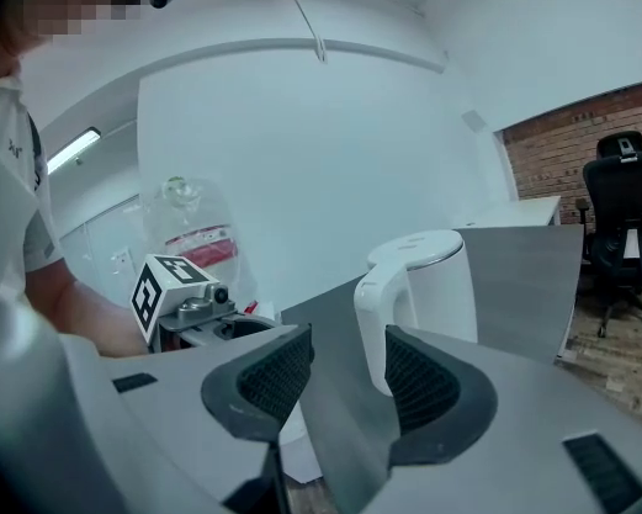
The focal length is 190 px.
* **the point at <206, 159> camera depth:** 68 cm.
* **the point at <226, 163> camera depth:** 71 cm.
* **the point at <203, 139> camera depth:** 66 cm.
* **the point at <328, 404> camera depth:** 32 cm.
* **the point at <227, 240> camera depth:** 52 cm.
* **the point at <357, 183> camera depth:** 88 cm.
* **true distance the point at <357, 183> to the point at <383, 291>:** 84 cm.
